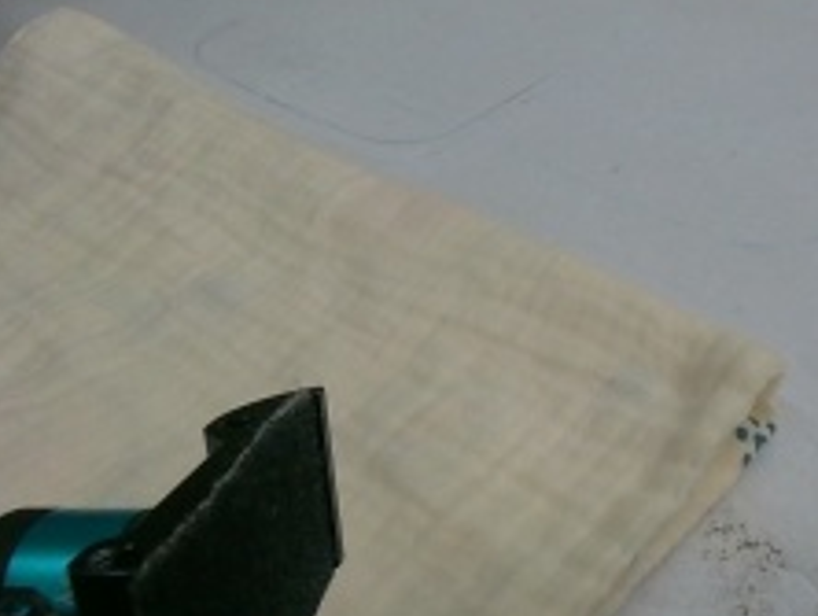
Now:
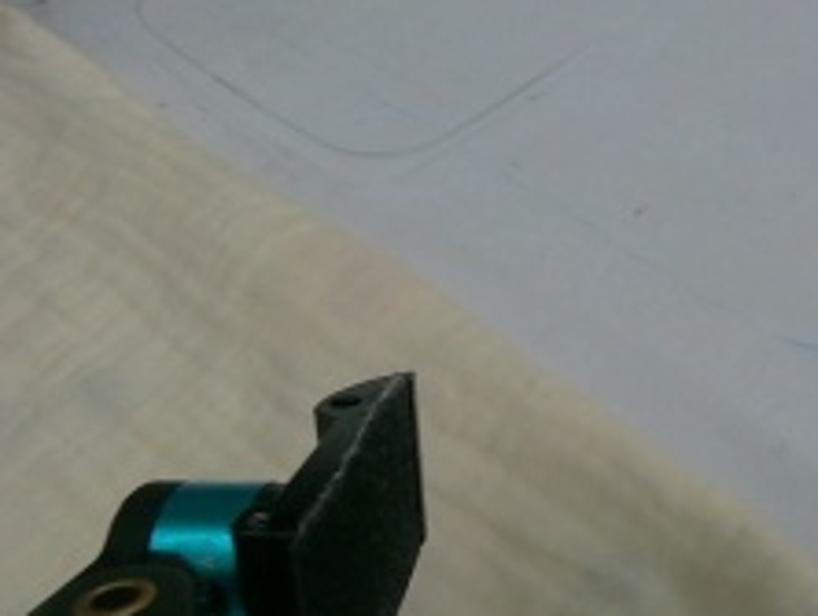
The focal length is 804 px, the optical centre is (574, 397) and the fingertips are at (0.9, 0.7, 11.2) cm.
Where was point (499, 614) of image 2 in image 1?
[543, 410]
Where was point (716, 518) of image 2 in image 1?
[700, 334]
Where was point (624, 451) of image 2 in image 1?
[630, 297]
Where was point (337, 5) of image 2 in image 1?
[363, 44]
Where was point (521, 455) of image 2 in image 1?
[552, 307]
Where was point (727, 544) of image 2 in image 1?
[708, 348]
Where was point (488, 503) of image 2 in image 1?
[529, 342]
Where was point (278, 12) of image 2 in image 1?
[317, 49]
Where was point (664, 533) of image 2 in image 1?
[662, 349]
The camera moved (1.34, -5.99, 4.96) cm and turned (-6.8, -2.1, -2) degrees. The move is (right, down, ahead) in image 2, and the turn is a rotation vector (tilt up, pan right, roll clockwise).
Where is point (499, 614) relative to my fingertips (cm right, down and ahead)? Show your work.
Same point in image 1: (543, 410)
Lens distortion: small
Corrected for the turn = (543, 410) rotated by (6.8, 2.1, 2) degrees = (574, 314)
Shift in y = 314 - 614 = -300 px
Pixels from centre = 314 - 397 = -83 px
Depth = (focal length × move down - pixels from centre × move ahead) / shift = (804 × (-5.99) - (-83) × 4.96) / (-300) = (-4815.96 - (-411.68)) / (-300) = -4404.28 / (-300) = 14.7 cm
Right of the camera = (x - centre x) × depth / focal length = (499 - 574) × 14.7 / 804 = -1.4 cm
Down from the camera = (y - centre y) × depth / focal length = (614 - 397) × 14.7 / 804 = 4.0 cm
From the fingertips = (right, down, depth) - fingertips = (-1.4, 4.0, 14.7) - (0.9, 0.7, 11.2) = (-2.3, 3.3, 3.5) cm
Is that point where the fingertips would close? no
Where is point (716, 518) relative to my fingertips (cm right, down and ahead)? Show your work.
Same point in image 1: (700, 334)
Lens distortion: small
Corrected for the turn = (700, 334) rotated by (6.8, 2.1, 2) degrees = (737, 241)
Shift in y = 241 - 518 = -277 px
Pixels from centre = 241 - 397 = -156 px
Depth = (focal length × move down - pixels from centre × move ahead) / shift = (804 × (-5.99) - (-156) × 4.96) / (-277) = (-4815.96 - (-773.76)) / (-277) = -4042.2 / (-277) = 14.6 cm
Right of the camera = (x - centre x) × depth / focal length = (716 - 574) × 14.6 / 804 = 2.6 cm
Down from the camera = (y - centre y) × depth / focal length = (518 - 397) × 14.6 / 804 = 2.2 cm
From the fingertips = (right, down, depth) - fingertips = (2.6, 2.2, 14.6) - (0.9, 0.7, 11.2) = (1.7, 1.5, 3.4) cm
Is that point where the fingertips would close? no
